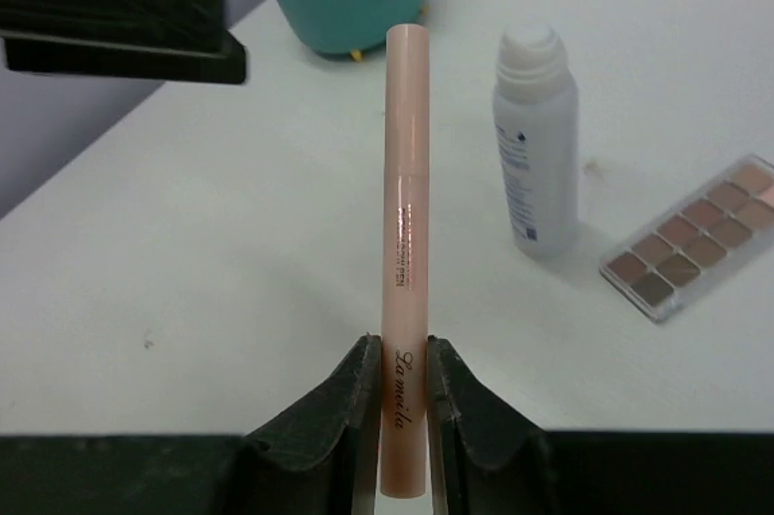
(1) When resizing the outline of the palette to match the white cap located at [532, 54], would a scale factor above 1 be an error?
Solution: yes
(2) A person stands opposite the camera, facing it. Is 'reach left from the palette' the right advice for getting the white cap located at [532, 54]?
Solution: no
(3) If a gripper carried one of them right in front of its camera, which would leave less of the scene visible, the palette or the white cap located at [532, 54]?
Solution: the palette
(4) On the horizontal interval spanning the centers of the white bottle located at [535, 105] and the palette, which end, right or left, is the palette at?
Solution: right
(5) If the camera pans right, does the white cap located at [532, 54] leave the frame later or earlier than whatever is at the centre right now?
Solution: later
